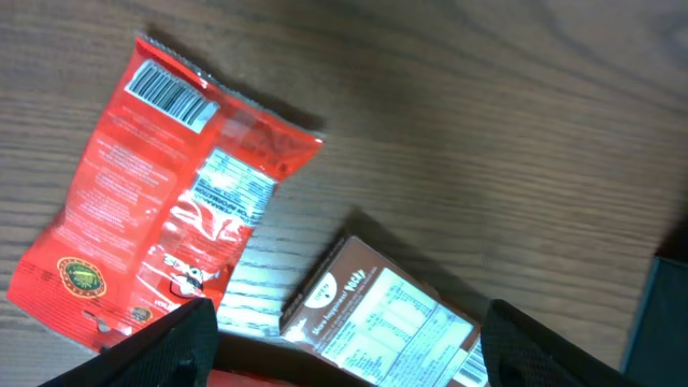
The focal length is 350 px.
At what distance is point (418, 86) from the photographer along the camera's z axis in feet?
0.75

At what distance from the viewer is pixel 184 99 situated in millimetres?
180

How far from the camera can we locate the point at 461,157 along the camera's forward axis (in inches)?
9.51

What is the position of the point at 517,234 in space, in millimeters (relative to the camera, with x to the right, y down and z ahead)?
(127, 30, 259)

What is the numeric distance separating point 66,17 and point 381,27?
0.580 feet

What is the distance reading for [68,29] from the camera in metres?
0.19

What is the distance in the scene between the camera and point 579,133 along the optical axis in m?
0.26

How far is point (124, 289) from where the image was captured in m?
0.19

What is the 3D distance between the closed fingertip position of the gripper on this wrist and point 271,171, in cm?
11.4

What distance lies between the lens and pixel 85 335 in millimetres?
198

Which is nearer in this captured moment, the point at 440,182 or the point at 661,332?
the point at 440,182

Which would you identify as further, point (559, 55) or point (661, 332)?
point (661, 332)

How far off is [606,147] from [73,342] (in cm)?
39.2

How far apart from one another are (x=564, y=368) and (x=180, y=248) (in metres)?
0.18

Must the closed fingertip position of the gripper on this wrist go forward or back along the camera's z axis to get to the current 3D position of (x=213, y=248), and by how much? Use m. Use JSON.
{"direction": "forward", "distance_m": 0.101}

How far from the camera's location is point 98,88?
0.20m

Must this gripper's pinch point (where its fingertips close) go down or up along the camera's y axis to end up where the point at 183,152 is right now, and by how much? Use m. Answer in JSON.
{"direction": "up", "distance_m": 0.055}

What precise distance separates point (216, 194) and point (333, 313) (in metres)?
0.10

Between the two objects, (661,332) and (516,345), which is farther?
(661,332)

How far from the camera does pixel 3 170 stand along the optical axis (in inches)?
7.67

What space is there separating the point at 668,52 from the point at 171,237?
363 millimetres

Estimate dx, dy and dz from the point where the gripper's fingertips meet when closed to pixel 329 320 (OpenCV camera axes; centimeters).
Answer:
(-1.0, 4.5, 12.0)

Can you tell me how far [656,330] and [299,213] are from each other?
300 millimetres

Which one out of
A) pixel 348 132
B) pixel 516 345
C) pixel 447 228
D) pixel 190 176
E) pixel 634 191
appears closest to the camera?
pixel 516 345

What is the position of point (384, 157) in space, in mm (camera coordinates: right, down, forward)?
(25, -24, 232)

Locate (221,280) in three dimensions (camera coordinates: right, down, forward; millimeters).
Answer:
(-74, 51, 207)

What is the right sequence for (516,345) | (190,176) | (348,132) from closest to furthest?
(516,345)
(190,176)
(348,132)
